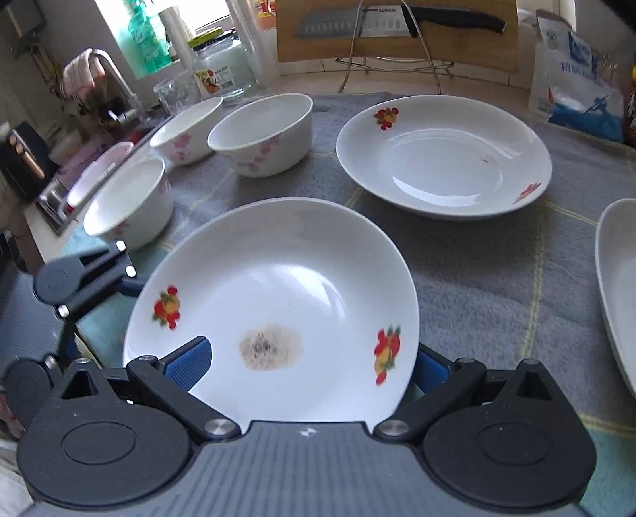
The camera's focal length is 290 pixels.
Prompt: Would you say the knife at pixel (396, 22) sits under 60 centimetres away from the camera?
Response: yes

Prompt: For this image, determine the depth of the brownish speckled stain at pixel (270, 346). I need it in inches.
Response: 6.4 inches

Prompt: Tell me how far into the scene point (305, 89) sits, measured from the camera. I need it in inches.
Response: 16.0 inches

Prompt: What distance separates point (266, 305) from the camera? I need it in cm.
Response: 18.0 centimetres

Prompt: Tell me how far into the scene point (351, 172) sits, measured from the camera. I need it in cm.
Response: 19.7 centimetres

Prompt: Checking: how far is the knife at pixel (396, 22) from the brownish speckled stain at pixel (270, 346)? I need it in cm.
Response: 38.5 centimetres

